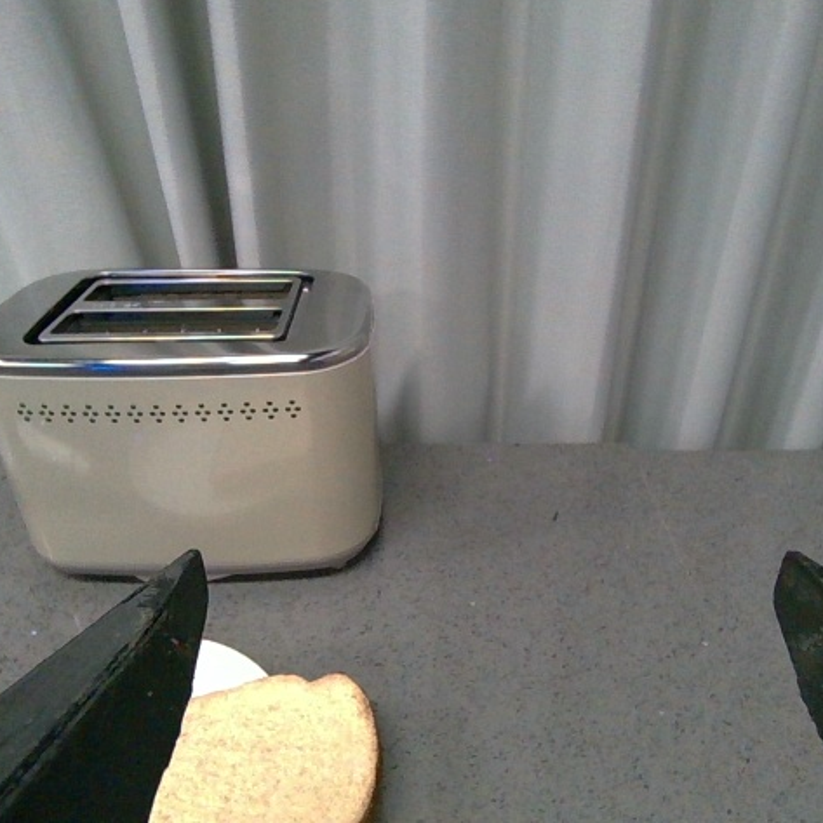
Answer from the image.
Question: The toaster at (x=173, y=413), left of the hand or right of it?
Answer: The toaster at (x=173, y=413) is positioned to the gripper's left.

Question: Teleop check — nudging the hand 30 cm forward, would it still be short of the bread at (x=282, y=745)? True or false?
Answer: False.

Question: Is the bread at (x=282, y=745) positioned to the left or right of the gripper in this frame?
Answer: To line up with the bread at (x=282, y=745), the gripper must shift left.

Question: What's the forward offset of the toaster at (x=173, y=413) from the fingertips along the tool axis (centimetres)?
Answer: In the pointing direction, the distance still to close between the jaws and the toaster at (x=173, y=413) is 28.2 cm.

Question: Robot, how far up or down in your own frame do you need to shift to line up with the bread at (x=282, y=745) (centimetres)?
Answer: Measured in the wrist cam image, the bread at (x=282, y=745)'s vertical distance from the end effector's aim line is 25.7 cm down.

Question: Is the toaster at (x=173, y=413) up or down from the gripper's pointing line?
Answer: In the end effector's frame, the vertical direction toward the toaster at (x=173, y=413) is down.

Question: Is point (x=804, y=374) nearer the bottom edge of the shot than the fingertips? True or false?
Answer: False.

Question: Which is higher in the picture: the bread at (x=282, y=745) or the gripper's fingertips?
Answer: In the picture, the gripper's fingertips appear higher than the bread at (x=282, y=745).

